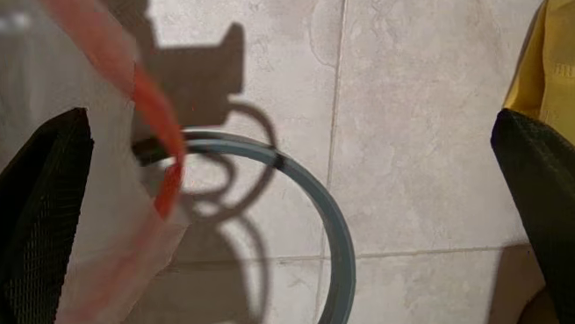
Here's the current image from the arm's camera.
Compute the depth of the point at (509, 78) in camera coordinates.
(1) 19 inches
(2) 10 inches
1
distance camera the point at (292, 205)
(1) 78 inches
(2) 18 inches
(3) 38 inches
2
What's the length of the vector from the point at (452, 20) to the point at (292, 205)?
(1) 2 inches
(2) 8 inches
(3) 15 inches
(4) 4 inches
2
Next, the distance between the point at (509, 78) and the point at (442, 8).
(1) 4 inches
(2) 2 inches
1
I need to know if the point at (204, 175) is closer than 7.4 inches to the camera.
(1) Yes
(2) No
2
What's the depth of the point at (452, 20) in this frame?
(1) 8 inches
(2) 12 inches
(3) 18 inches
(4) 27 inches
3
